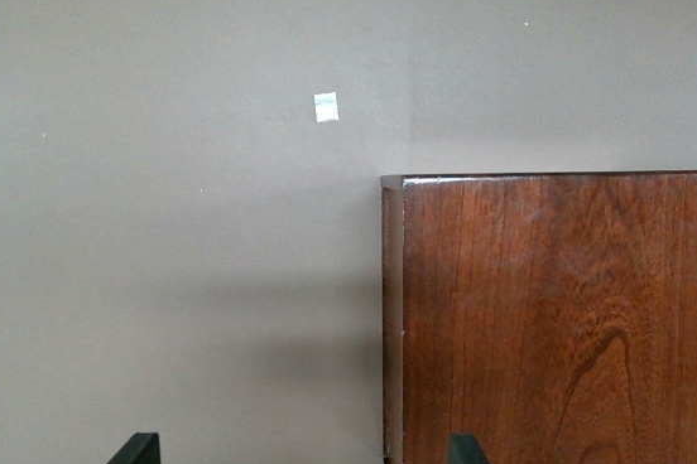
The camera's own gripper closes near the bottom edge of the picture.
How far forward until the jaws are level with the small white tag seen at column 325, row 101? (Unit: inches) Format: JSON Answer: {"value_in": 15.0}
